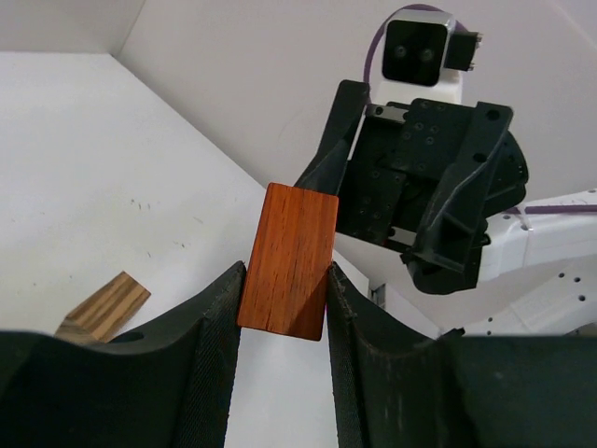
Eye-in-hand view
What's the z-distance of the point at (43,267) from the camera?
(A) 34.3 cm
(B) 49.2 cm

A

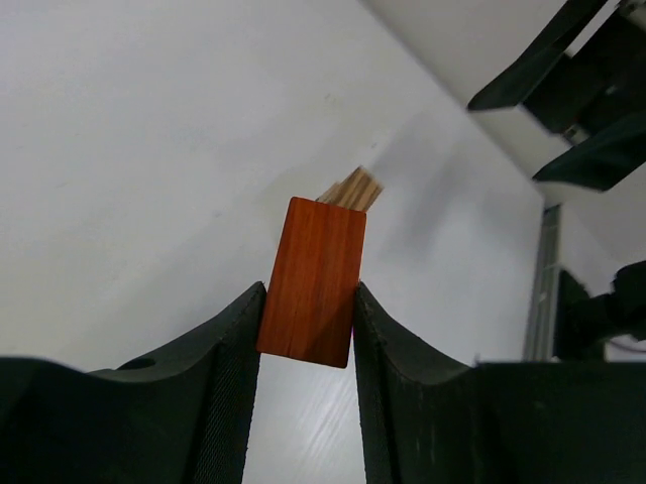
What's the z-distance of the point at (228,348) from the camera?
(A) 2.9 cm
(B) 9.1 cm
(C) 16.0 cm
(D) 5.2 cm

B

